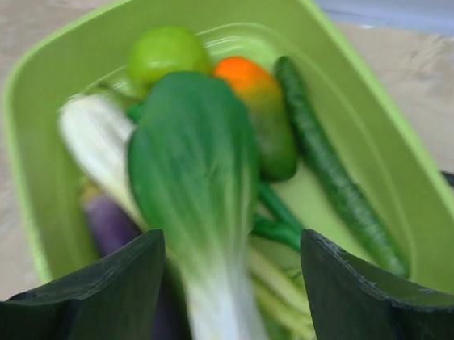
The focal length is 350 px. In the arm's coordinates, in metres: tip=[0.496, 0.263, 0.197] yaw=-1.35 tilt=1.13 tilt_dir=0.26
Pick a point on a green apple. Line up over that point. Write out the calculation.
Green apple: at (166, 51)
Where the gripper would land: (245, 260)
Gap right in the picture: about -0.062 m
Gap up in the picture: about 0.170 m
Picture right, in the arm's axes = (cos(yaw), sin(yaw)) = (cos(-1.35), sin(-1.35)) = (0.219, -0.976)
Picture up, in the arm's axes = (-sin(yaw), cos(yaw)) = (0.976, 0.219)
Move = gap right * picture right + gap up * picture up = -0.062 * (0.219, -0.976) + 0.170 * (0.976, 0.219) = (0.152, 0.098) m
Goal = tip + move = (0.496, 0.263) + (0.152, 0.098) = (0.648, 0.361) m
Distance to move = sqrt(0.152^2 + 0.098^2) = 0.181 m
Lined up before the move (within 0.02 m)? 0.181 >= 0.02, so no
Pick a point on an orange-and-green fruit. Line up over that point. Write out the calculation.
Orange-and-green fruit: at (254, 86)
Where the gripper would land: (245, 260)
Gap right in the picture: about 0.011 m
Gap up in the picture: about 0.144 m
Picture right, in the arm's axes = (cos(yaw), sin(yaw)) = (cos(-1.35), sin(-1.35)) = (0.219, -0.976)
Picture up, in the arm's axes = (-sin(yaw), cos(yaw)) = (0.976, 0.219)
Move = gap right * picture right + gap up * picture up = 0.011 * (0.219, -0.976) + 0.144 * (0.976, 0.219) = (0.143, 0.021) m
Goal = tip + move = (0.496, 0.263) + (0.143, 0.021) = (0.639, 0.284) m
Distance to move = sqrt(0.143^2 + 0.021^2) = 0.145 m
Lined up before the move (within 0.02 m)? 0.145 >= 0.02, so no
